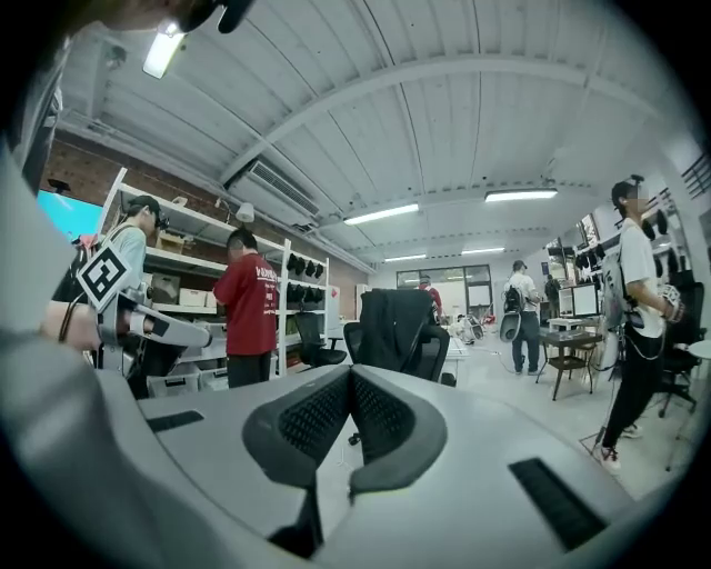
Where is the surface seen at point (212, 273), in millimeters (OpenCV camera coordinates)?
(-1796, -99, 1761)

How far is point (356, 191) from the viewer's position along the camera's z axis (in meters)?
2.573

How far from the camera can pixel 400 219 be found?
11.466 ft

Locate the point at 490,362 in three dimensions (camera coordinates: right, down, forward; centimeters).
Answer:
(259.7, 155.6, 253.6)

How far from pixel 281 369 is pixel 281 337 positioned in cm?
43.3

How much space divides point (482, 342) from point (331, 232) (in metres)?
5.296

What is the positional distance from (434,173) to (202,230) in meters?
3.130

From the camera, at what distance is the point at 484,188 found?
212.4 centimetres

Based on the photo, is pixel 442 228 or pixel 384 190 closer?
pixel 384 190

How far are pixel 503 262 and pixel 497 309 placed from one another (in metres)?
1.582

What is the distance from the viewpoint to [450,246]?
4.236 metres

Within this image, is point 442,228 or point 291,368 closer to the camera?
point 291,368

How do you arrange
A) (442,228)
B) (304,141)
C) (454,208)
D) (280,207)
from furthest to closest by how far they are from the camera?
(442,228), (454,208), (280,207), (304,141)

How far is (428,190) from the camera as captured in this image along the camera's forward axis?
97.36 inches

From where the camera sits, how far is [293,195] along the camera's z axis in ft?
7.404

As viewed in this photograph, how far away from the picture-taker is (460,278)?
5.223m

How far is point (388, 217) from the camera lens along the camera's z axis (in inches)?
134.67
